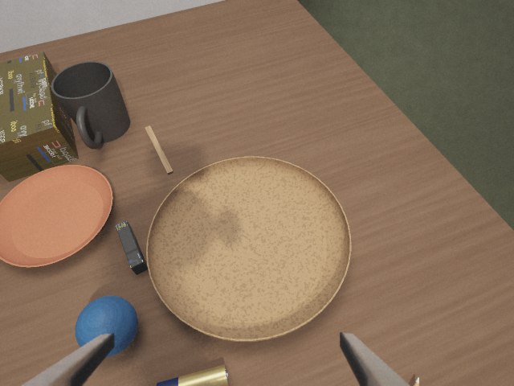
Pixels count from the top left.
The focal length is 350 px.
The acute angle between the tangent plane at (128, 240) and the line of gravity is 90 degrees.
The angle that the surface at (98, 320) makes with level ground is 8 degrees.
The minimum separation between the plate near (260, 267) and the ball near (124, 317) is 2.6 centimeters.
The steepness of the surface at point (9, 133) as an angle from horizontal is 0 degrees.
